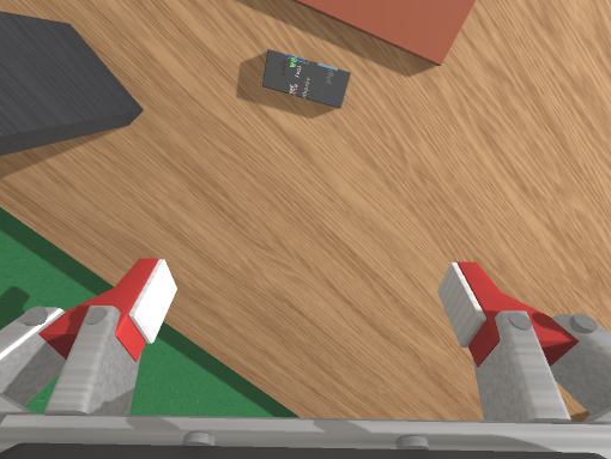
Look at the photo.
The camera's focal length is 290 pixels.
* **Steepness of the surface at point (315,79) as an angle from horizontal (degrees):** 0°
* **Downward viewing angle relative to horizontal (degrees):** 61°
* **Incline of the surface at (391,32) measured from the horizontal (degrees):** 0°
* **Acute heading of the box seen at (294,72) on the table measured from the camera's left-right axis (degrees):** 14°
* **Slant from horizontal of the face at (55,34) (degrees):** 90°
